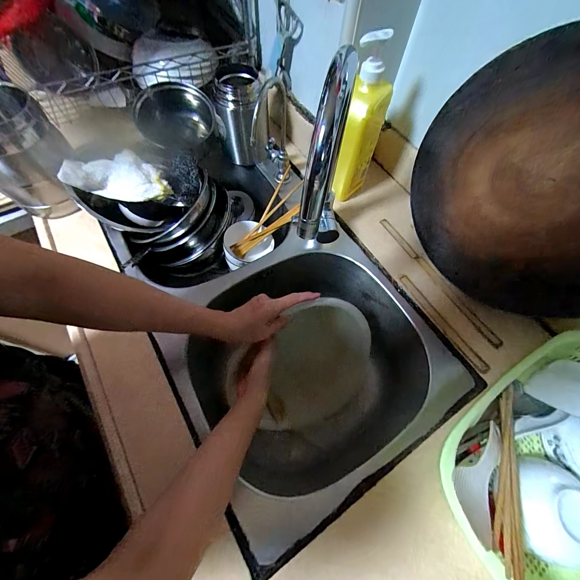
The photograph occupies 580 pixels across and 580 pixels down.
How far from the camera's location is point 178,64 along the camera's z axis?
59.3cm

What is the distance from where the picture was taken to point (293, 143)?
0.672 metres

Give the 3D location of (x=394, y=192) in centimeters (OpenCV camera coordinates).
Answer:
(23.3, -21.8, 61.4)

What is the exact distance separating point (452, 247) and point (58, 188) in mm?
723

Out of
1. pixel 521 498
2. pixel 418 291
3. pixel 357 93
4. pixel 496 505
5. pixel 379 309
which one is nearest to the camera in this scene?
pixel 496 505

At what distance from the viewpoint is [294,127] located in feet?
2.088

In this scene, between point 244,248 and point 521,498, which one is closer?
point 521,498

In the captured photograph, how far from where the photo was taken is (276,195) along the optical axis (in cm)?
65.0

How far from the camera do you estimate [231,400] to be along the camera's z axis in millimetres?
448

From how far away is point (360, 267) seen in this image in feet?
1.827

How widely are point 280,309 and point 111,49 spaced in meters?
0.708

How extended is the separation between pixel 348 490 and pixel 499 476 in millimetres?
188

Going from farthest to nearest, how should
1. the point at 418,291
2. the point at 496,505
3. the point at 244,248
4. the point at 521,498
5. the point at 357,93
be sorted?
the point at 244,248
the point at 418,291
the point at 357,93
the point at 521,498
the point at 496,505

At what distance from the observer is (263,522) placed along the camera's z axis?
1.241 ft

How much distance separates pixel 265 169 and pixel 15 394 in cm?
58.3

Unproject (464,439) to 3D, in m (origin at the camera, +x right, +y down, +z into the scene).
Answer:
(0.255, 0.216, 0.406)

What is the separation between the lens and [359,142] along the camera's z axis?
49.5 cm

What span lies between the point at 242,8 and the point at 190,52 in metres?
0.149

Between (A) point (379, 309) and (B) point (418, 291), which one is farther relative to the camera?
(A) point (379, 309)

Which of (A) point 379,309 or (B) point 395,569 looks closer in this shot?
(B) point 395,569

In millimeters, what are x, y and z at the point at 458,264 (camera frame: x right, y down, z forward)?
(293, -45, 478)

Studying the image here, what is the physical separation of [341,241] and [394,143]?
26.3 centimetres

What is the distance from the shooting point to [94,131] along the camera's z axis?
640mm
